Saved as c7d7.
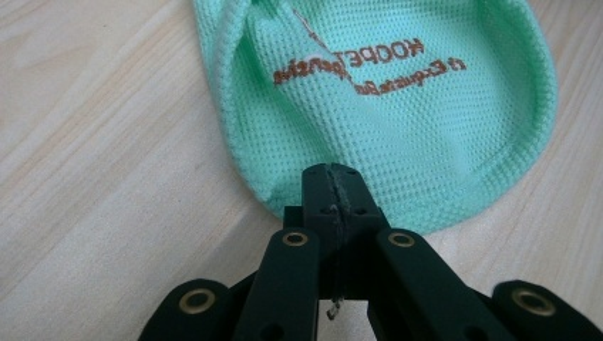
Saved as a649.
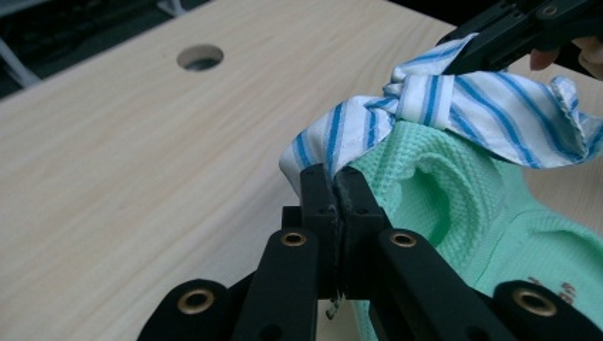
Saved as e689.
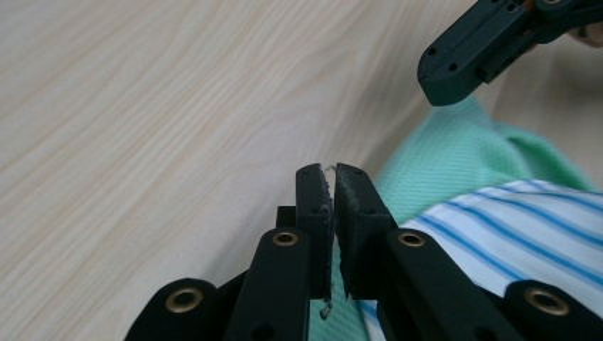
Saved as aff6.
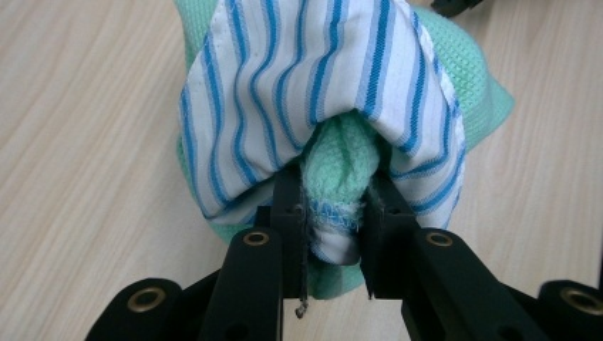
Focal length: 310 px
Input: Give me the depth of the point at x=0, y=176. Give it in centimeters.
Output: about 18.5 cm
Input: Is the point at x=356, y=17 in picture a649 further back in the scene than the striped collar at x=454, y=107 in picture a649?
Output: yes
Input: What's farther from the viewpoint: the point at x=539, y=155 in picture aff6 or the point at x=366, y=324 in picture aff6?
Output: the point at x=539, y=155 in picture aff6
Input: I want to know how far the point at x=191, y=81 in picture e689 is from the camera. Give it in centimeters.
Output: about 20.9 cm
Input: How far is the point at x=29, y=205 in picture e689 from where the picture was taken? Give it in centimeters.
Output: about 16.6 cm
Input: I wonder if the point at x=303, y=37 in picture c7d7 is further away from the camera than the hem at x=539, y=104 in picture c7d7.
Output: no
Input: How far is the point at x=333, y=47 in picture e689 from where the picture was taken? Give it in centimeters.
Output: about 22.8 cm
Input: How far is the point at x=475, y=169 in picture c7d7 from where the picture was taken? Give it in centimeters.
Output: about 13.0 cm
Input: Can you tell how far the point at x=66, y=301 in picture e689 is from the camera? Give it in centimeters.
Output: about 14.4 cm
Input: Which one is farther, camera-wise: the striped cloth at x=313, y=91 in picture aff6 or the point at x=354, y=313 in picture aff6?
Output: the point at x=354, y=313 in picture aff6
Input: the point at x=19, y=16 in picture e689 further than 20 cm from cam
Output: yes
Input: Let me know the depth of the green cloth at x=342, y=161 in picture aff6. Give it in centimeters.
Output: about 8.9 cm
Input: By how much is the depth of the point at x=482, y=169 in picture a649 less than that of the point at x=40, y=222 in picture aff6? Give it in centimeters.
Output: 6.8 cm
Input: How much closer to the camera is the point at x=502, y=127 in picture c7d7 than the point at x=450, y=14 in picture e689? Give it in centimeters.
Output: 11.1 cm
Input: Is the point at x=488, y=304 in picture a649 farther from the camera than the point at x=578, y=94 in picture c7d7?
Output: no
